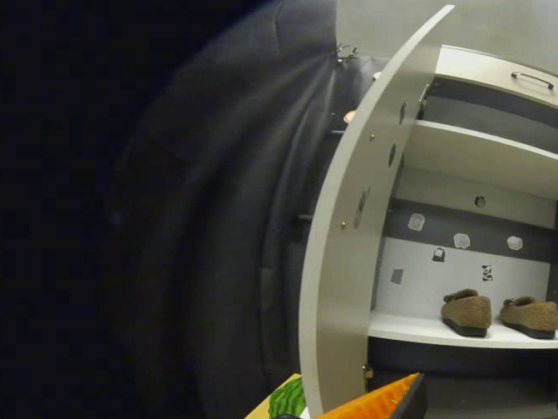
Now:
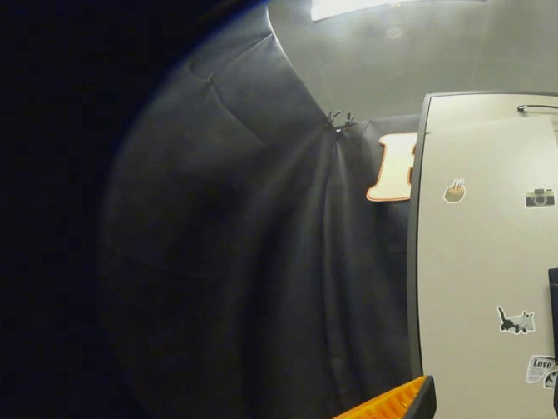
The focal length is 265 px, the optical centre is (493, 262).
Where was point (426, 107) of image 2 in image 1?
[436, 54]
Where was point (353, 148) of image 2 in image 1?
[346, 78]
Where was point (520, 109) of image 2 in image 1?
[513, 75]
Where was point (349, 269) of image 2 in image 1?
[303, 184]
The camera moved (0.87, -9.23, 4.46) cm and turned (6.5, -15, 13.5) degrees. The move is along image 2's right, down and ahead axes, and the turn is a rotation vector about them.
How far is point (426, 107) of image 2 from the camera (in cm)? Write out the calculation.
Match in image 1: (436, 54)
Lens distortion: too large to triangulate
Depth by eye: about 50.0 cm
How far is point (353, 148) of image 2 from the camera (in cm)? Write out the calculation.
Match in image 1: (346, 78)
Lens distortion: too large to triangulate
Depth by eye: about 80.9 cm
